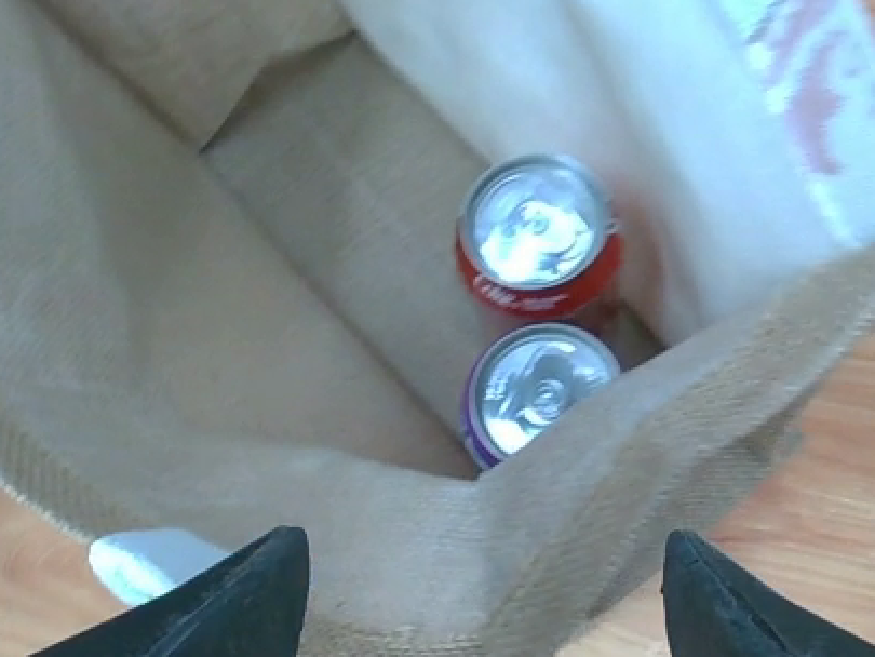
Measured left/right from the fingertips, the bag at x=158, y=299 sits 145 millimetres to the left.
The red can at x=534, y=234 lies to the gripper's right.
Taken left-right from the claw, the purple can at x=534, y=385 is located 12 millimetres to the right.
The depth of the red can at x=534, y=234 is 309 millimetres.
